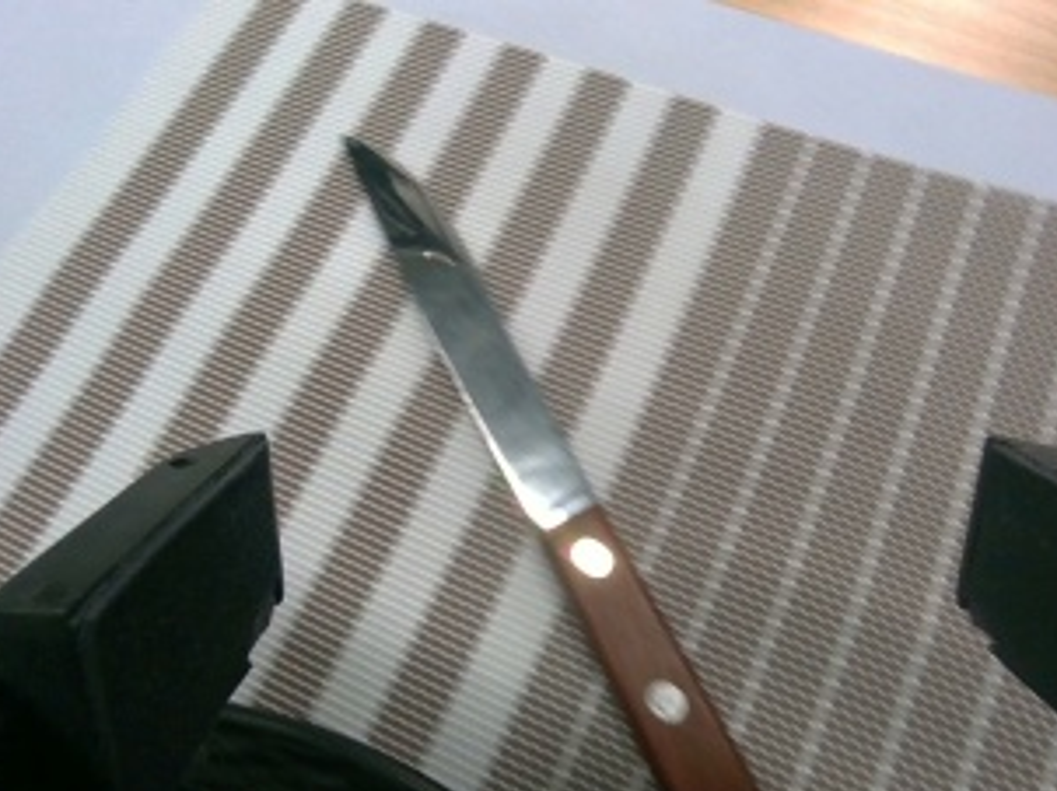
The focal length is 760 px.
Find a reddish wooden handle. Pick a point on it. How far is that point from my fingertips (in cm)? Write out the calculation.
Where the fingertips would meet: pixel (608, 463), depth ≈ 11.2 cm
Reddish wooden handle: pixel (701, 771), depth ≈ 12.7 cm
Forward = object depth - fingertip depth = 12.7 - 11.2 = 1.5 cm
Right of the fingertips ≈ 1.7 cm
Down from the fingertips ≈ 5.2 cm
Distance = sqrt(forward^2 + right^2 + down^2) = sqrt(1.5^2 + 1.7^2 + 5.2^2) = 5.7 cm
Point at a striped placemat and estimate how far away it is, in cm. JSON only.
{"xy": [799, 309], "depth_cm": 16.5}
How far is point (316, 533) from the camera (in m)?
0.152
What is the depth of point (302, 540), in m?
0.152
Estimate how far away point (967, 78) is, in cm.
18.5
